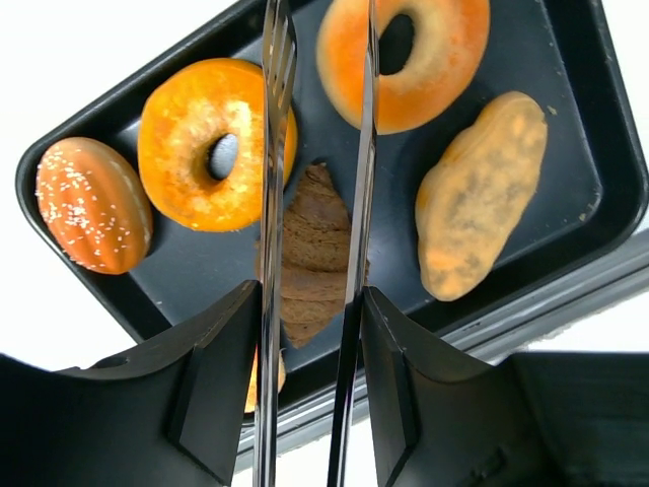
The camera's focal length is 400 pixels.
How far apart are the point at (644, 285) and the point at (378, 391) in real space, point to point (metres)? Close to 0.298 m.
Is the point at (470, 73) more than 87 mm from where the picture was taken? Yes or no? yes
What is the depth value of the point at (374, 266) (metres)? Roughly 0.282 m.
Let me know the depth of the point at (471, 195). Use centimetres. The camera is 22.5 cm from the point at (471, 195).
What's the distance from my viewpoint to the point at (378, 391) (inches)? 3.8 in or so.
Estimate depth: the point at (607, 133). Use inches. It's roughly 9.5 in from the lens.
